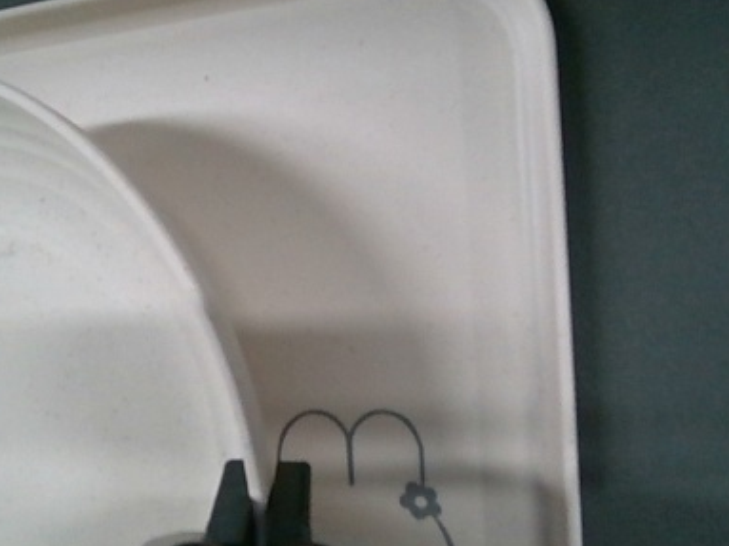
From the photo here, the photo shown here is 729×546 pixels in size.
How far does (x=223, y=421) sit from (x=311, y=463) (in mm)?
31

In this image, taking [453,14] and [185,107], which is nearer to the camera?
[453,14]

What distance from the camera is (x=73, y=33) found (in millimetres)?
217

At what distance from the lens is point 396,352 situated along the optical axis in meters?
0.197

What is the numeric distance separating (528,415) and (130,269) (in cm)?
11.0

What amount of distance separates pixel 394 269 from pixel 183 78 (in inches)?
3.26

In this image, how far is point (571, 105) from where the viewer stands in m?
0.186

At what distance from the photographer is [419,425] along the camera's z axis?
196mm

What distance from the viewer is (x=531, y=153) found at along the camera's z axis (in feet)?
0.609

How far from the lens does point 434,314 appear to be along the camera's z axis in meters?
0.194

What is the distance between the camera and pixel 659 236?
0.599 feet

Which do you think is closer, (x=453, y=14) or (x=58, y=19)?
(x=453, y=14)

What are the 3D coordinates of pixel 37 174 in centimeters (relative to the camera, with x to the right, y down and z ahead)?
(-8.8, -2.7, 19.1)

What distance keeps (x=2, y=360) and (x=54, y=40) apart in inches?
3.90

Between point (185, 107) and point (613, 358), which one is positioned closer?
point (613, 358)

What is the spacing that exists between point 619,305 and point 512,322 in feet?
0.084

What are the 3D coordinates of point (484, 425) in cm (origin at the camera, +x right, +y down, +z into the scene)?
(3.0, 3.9, 19.2)

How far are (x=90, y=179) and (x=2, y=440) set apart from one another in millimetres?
87

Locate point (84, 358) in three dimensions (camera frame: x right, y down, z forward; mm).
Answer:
(-79, 24, 202)

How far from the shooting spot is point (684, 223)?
18.1 cm

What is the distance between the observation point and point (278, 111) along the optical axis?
0.202 m
